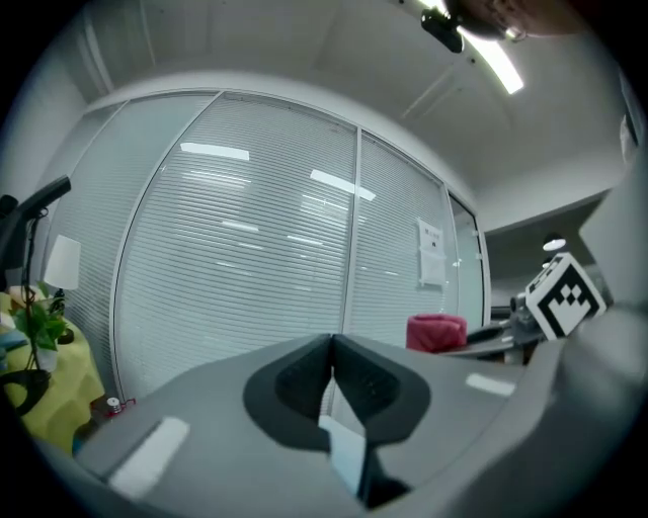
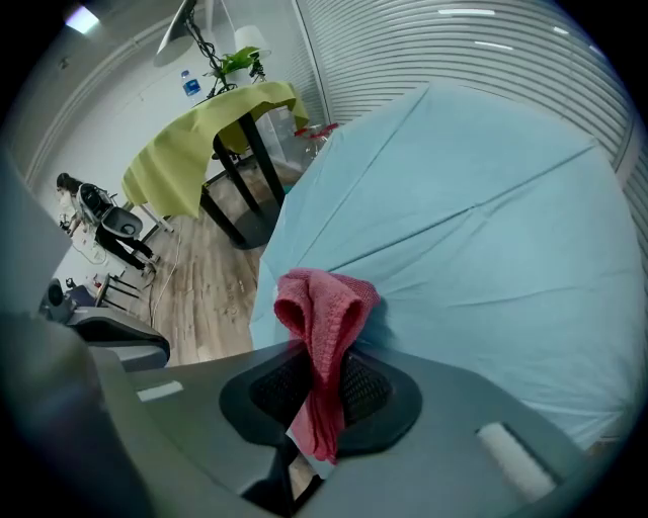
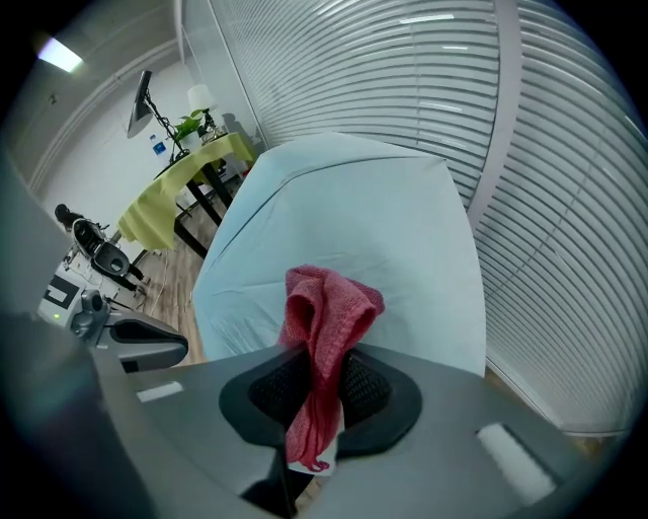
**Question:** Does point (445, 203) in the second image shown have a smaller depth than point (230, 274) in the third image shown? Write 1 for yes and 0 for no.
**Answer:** 1

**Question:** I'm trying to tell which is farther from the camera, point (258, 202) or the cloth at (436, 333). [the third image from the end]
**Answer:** Point (258, 202).

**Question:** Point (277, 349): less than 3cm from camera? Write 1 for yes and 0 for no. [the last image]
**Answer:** 0

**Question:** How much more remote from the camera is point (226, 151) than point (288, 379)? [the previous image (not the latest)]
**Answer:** Roughly 79.8cm.

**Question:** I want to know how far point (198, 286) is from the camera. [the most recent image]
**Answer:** Roughly 29.6cm.

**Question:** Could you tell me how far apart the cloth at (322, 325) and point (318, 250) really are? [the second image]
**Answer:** Roughly 8.8cm.

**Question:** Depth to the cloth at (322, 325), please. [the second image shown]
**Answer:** Roughly 8.3cm.

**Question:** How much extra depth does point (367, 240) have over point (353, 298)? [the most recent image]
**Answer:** Roughly 6.4cm.

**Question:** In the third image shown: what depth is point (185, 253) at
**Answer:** Roughly 144.9cm.

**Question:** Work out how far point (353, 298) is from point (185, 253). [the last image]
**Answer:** Roughly 214.2cm.

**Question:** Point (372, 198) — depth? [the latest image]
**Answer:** Roughly 15.5cm.

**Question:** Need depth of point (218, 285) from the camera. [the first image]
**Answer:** Roughly 57.3cm.

